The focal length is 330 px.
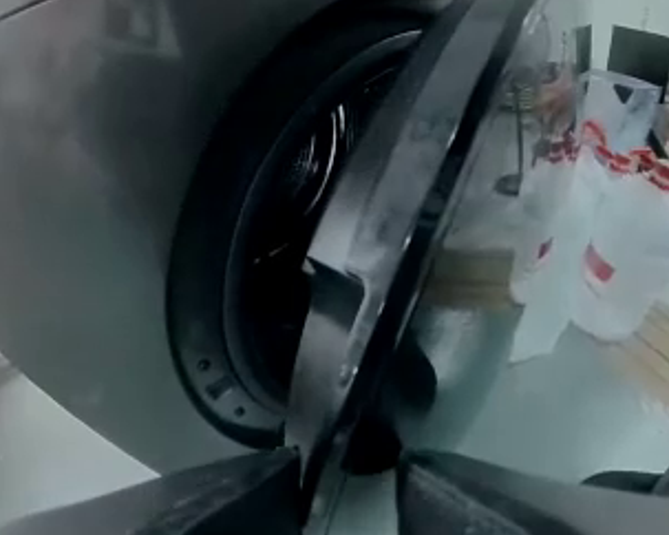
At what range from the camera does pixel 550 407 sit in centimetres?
68.4

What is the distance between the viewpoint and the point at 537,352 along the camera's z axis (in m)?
0.761

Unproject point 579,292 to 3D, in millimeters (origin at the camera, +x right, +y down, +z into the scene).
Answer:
(733, 69, 858)

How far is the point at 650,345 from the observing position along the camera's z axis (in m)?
0.746

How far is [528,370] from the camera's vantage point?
0.742 m

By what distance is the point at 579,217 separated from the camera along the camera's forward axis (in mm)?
559

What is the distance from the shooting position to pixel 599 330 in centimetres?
84.2

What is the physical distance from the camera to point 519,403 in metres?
0.691

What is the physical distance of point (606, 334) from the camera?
83.2 cm

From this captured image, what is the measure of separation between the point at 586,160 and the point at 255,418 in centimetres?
71.3

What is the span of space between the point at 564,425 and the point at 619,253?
0.492 metres

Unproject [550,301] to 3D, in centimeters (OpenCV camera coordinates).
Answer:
(48.4, 7.3, 66.3)

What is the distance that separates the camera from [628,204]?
709mm

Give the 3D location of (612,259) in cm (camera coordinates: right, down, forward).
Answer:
(77.4, -3.0, 76.5)
